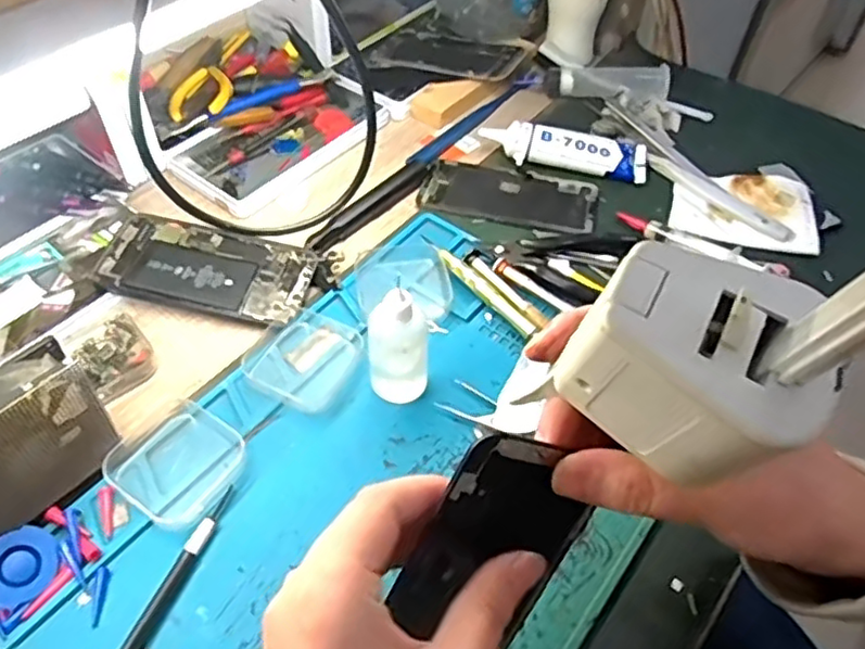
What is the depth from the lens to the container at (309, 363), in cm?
43.2
